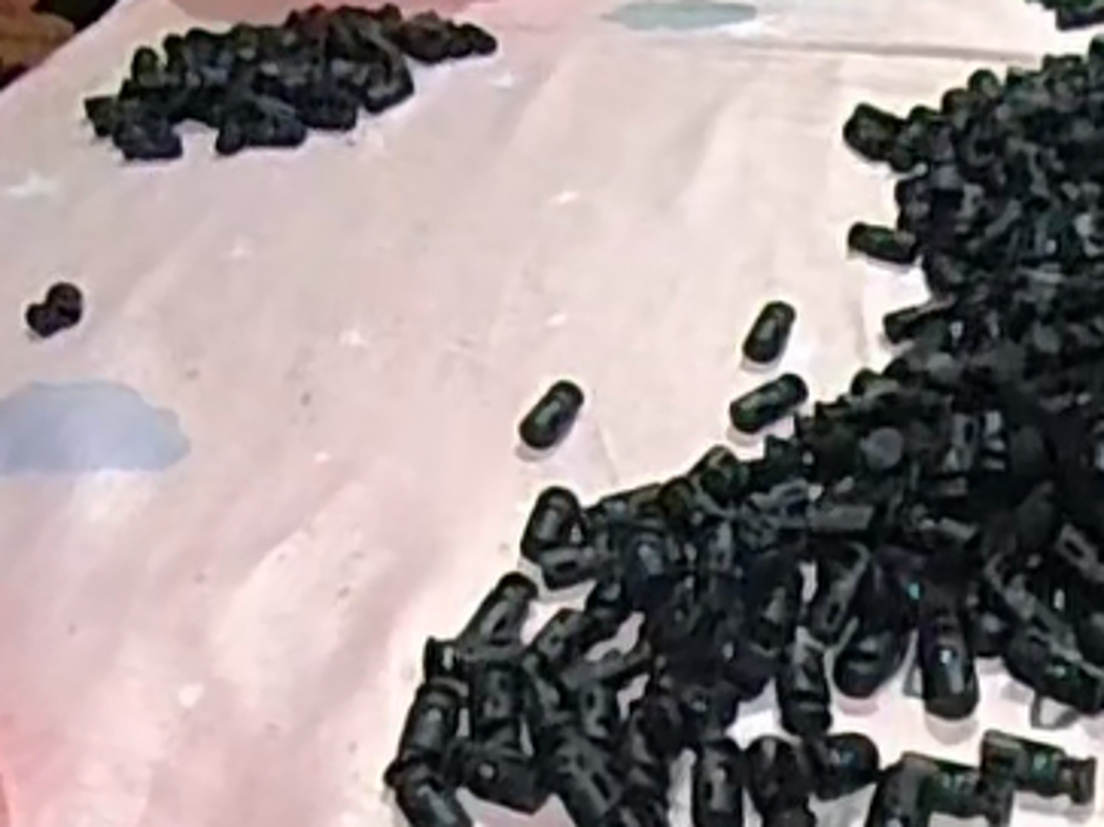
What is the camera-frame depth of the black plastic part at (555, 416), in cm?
57.3
